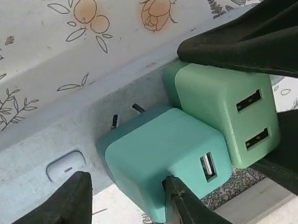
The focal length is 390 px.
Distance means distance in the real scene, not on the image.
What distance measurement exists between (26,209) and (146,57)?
97 mm

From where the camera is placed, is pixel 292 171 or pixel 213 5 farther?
pixel 213 5

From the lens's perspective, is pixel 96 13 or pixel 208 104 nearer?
pixel 208 104

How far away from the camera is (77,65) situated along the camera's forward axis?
0.20 metres

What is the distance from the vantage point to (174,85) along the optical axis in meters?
0.18

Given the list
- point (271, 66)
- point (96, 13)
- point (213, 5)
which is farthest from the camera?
point (213, 5)

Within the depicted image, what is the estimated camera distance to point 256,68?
0.14 metres

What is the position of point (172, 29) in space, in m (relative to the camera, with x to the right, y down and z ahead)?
(0.012, -0.045, 0.216)

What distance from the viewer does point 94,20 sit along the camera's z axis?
19.4cm

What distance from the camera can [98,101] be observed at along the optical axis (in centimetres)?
17.5

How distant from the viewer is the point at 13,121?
186 millimetres

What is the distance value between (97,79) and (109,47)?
0.057 ft

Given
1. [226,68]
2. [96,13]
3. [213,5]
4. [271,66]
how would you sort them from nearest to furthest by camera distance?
[271,66] → [226,68] → [96,13] → [213,5]

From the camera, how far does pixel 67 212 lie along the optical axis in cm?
10.2

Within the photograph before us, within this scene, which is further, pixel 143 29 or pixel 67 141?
pixel 143 29

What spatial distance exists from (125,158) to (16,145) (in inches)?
1.86

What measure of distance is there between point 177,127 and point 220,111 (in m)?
0.02

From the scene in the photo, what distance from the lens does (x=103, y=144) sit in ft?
0.57

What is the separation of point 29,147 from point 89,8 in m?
0.07

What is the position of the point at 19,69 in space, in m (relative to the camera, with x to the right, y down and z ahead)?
(-0.061, -0.020, 0.182)

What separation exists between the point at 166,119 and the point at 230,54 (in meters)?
0.04

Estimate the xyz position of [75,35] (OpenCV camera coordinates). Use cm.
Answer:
(-3.6, -3.7, 19.1)

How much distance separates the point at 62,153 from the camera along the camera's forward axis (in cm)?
17.3
